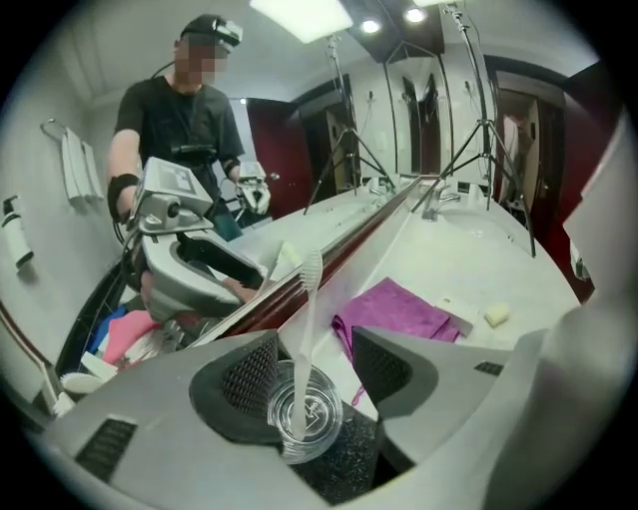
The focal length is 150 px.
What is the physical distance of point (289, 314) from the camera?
0.14 m

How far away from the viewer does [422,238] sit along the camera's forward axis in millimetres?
443

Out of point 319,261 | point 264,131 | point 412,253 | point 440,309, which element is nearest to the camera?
point 319,261

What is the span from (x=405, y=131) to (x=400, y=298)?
1475 millimetres

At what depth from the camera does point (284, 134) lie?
1.38m

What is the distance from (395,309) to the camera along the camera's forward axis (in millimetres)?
229

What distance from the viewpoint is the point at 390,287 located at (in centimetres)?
26.7

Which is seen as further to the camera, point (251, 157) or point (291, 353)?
point (251, 157)

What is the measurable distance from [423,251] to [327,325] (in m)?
0.35

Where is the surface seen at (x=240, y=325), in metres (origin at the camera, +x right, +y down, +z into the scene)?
(-0.066, 0.060, 0.112)

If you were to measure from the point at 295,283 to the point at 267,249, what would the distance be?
409mm

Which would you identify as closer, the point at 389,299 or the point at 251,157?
the point at 389,299

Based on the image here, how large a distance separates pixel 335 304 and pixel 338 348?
2.54 inches

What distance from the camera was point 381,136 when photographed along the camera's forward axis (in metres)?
1.07

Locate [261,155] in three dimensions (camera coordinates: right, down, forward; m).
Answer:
(-0.578, -1.004, 1.290)

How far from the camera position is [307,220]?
72.9 centimetres

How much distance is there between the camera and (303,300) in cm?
15.5
